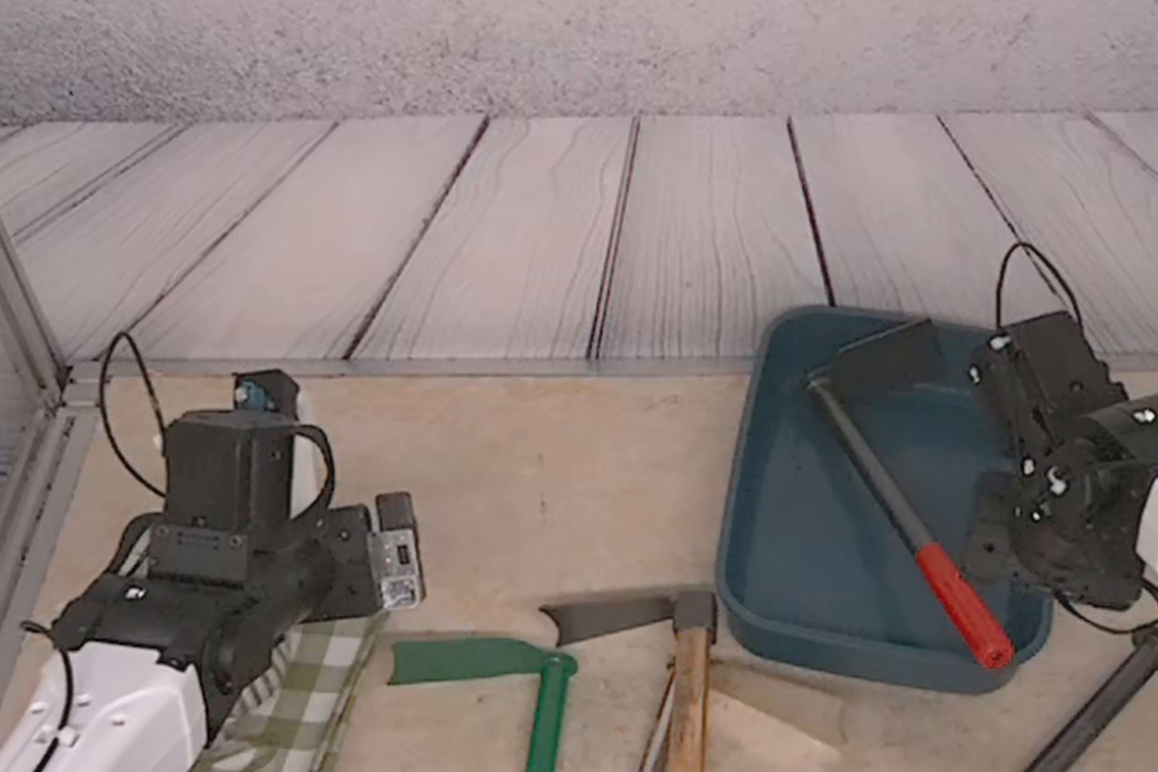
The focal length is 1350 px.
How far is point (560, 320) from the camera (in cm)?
124.2
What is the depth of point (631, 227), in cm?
116.5
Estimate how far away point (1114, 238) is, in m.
1.172
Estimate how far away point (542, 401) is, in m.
1.218
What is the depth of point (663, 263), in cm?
119.2
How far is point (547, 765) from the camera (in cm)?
96.3
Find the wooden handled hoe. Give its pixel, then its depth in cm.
(587, 610), 105.6 cm
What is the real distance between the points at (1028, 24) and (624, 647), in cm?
56.4
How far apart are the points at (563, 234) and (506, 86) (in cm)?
14.9
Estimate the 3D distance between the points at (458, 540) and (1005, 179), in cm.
55.0
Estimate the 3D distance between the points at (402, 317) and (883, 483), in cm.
46.3
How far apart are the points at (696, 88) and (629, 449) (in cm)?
30.8
